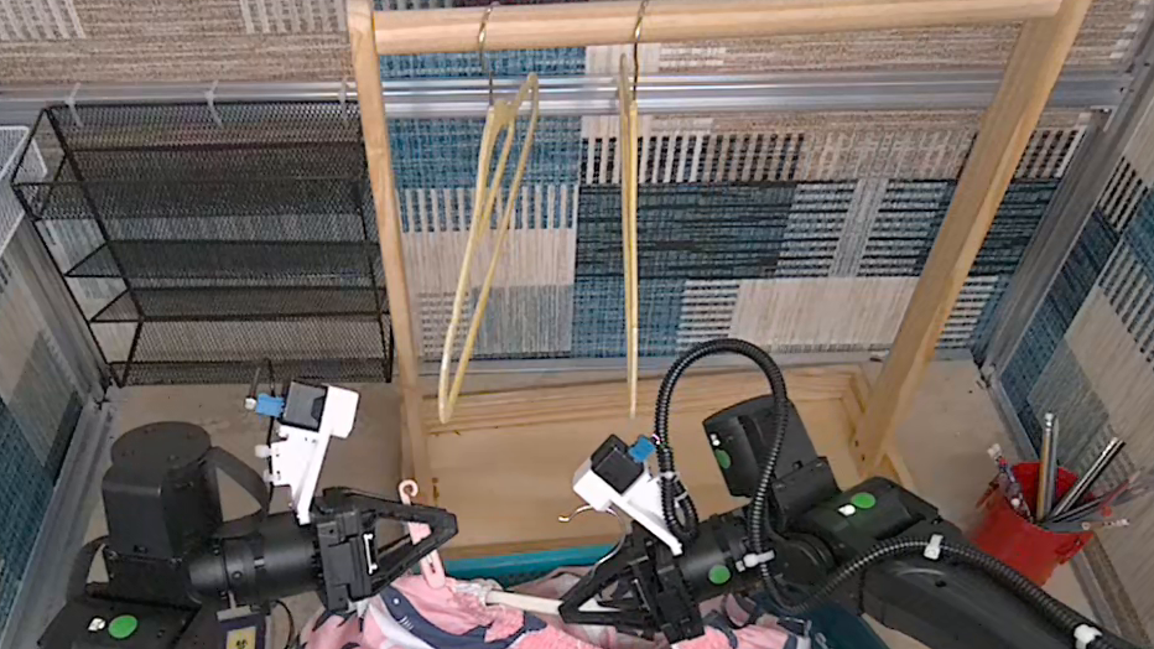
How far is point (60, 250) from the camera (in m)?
1.114
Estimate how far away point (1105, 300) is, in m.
1.046
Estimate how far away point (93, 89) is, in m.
0.942
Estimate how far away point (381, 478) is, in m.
1.062
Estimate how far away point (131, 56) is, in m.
0.930
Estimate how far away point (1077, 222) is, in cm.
107.8
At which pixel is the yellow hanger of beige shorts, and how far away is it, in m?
(485, 244), 1.135 m
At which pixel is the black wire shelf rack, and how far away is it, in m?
(202, 243), 1.116 m
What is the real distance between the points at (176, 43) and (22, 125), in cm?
16.9
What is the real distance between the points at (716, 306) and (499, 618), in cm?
64.3
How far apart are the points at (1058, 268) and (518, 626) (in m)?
0.837
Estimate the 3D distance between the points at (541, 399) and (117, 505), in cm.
67.3
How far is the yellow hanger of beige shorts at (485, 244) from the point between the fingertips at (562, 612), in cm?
55.4
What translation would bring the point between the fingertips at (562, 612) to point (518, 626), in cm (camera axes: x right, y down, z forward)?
-3.5, 1.2, 0.5
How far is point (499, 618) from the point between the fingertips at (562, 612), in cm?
5.0
